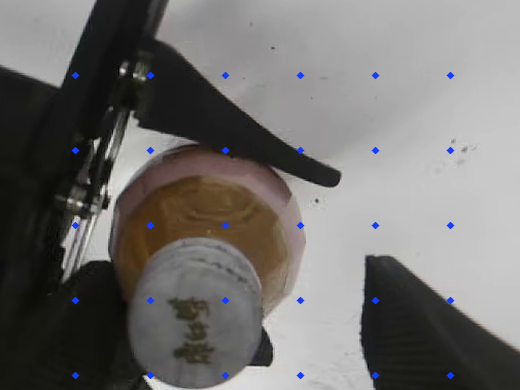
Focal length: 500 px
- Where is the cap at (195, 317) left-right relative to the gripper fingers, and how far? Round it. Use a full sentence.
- Lining my fingers up with the cap at (195, 317) takes a sideways move of 0.01 metres to the left.
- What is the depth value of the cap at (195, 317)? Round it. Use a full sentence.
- The distance from the camera to the cap at (195, 317) is 0.09 metres.
